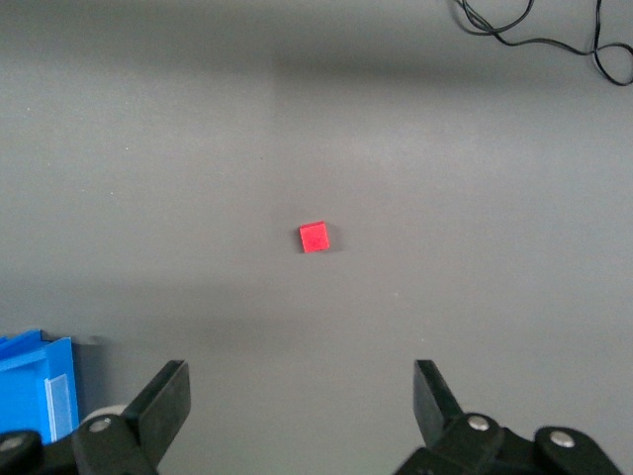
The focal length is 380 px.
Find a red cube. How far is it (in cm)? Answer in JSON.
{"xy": [313, 233], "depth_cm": 55.6}
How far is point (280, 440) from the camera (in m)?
0.628
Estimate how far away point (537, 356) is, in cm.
61.2
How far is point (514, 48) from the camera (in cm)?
54.1
